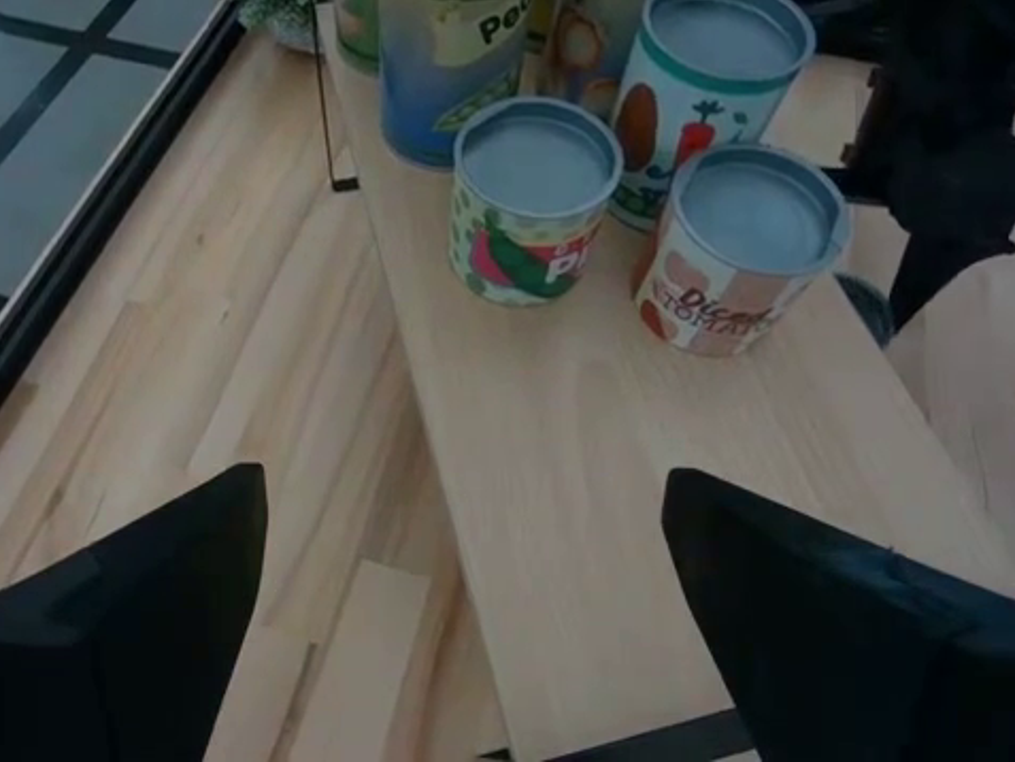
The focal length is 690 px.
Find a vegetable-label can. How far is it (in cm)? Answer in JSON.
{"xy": [452, 37], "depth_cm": 26.5}
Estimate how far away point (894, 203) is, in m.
0.355
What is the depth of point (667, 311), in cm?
28.0
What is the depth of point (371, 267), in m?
0.495
